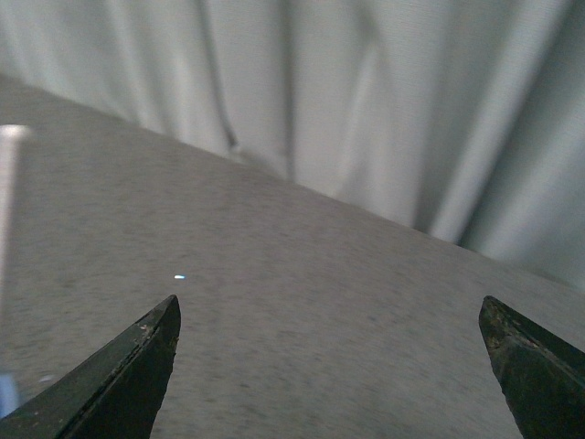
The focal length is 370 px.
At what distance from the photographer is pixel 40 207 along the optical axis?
1.419ft

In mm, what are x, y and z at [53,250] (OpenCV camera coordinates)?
(-253, 28, 381)

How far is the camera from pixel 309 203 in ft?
1.530

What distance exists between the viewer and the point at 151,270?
36.9 cm

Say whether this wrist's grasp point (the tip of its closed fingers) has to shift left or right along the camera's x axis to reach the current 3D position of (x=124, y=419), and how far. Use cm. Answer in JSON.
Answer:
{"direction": "left", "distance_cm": 3.9}

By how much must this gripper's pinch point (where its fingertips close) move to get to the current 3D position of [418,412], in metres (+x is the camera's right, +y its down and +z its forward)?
(0.088, 0.122, 0.176)

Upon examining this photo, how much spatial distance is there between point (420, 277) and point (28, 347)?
370 millimetres

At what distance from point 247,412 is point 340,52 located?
1.005 ft

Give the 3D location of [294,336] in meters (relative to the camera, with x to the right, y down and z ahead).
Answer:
(0.002, 0.099, 0.322)

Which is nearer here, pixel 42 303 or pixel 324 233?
pixel 42 303

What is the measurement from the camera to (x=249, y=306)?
343 mm

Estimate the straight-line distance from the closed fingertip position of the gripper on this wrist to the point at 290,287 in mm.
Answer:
268

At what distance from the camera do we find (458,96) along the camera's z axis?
1.039 ft

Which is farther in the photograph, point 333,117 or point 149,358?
point 333,117

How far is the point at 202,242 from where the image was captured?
40.6cm

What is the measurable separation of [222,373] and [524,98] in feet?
1.144

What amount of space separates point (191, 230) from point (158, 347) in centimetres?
35.1

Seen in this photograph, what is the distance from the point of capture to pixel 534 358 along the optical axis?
0.250 ft

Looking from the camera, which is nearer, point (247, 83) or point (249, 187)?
point (247, 83)

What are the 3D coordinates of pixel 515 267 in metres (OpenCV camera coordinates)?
(0.257, 0.050, 0.416)

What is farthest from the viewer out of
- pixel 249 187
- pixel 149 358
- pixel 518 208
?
pixel 249 187

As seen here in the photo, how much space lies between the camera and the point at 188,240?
0.407 meters

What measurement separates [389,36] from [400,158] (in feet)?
0.384

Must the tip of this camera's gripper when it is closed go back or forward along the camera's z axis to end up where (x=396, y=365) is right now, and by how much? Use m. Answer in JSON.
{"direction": "forward", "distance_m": 0.206}

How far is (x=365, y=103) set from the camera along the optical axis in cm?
34.7

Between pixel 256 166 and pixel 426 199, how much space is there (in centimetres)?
19.5

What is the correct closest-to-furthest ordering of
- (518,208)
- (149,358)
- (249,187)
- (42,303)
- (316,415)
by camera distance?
1. (149,358)
2. (316,415)
3. (42,303)
4. (518,208)
5. (249,187)
